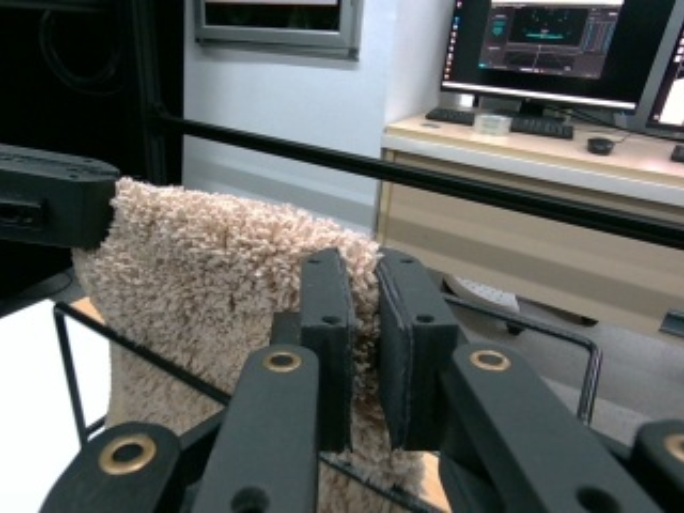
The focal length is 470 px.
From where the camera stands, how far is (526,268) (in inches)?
52.67

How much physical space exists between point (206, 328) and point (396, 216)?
1383 mm

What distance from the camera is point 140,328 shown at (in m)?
0.157

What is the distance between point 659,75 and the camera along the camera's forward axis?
1.329 m

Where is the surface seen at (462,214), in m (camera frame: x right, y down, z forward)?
(0.351, -0.122, 1.382)

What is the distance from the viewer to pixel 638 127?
4.629 feet

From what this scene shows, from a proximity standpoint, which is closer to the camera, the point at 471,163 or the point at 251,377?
the point at 251,377

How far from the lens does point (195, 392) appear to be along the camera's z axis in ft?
0.499

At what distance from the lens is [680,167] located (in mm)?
1144

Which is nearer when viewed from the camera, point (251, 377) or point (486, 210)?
point (251, 377)

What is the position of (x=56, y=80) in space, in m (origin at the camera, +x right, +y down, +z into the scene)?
(-0.831, -0.514, 1.298)

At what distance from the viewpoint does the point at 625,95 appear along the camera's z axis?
1.400m

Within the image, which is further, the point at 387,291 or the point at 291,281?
the point at 291,281

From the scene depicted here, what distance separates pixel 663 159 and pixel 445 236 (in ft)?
1.888

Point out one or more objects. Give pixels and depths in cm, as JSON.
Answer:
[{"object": "towel", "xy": [206, 278], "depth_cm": 13.5}]

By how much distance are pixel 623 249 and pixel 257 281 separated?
1.292 metres

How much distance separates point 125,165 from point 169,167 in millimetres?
151

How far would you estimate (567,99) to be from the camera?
148.1 centimetres
